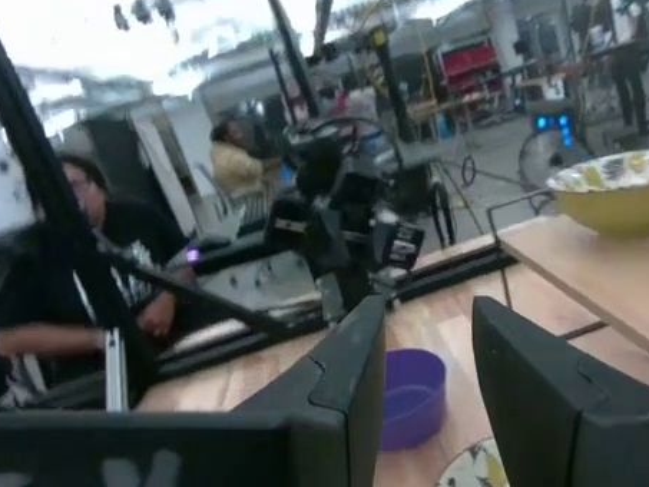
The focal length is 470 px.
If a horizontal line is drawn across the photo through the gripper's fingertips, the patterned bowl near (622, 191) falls above it.
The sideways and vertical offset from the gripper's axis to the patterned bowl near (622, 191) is 17 centimeters to the right and 4 centimeters down.
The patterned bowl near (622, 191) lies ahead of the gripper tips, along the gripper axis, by 25 centimeters.
